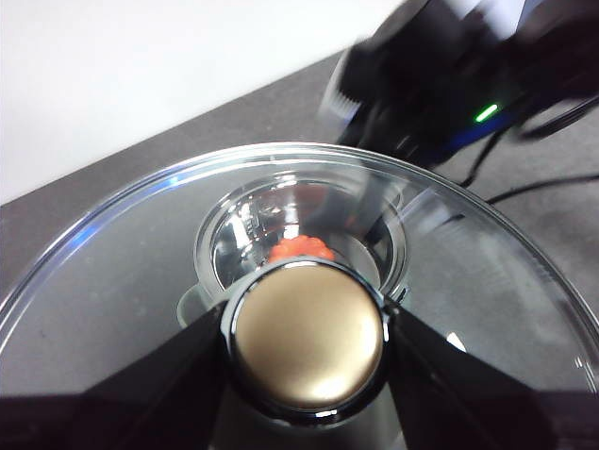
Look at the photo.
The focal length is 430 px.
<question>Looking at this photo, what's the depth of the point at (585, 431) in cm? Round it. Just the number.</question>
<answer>5</answer>
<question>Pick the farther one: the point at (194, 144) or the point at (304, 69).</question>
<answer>point at (304, 69)</answer>
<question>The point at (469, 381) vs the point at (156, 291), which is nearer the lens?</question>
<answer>point at (469, 381)</answer>
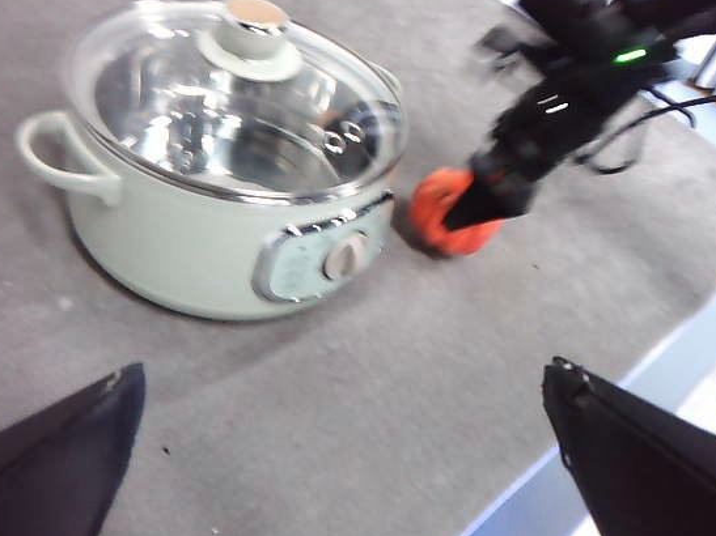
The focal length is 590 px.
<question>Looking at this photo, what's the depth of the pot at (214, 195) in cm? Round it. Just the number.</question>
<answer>34</answer>
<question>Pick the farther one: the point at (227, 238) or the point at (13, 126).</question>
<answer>point at (13, 126)</answer>
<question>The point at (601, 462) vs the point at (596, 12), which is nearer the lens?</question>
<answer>point at (601, 462)</answer>
